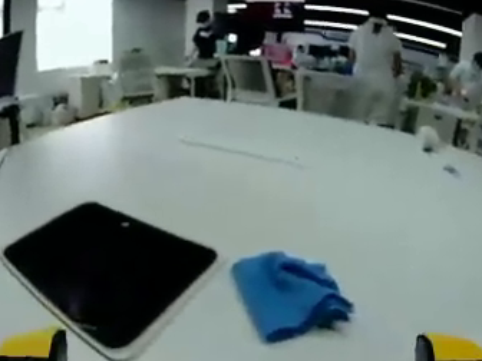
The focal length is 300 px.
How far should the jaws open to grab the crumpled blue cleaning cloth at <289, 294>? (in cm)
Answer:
Approximately 8.4 centimeters
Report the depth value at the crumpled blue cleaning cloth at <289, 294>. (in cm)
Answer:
Approximately 25.3 centimeters
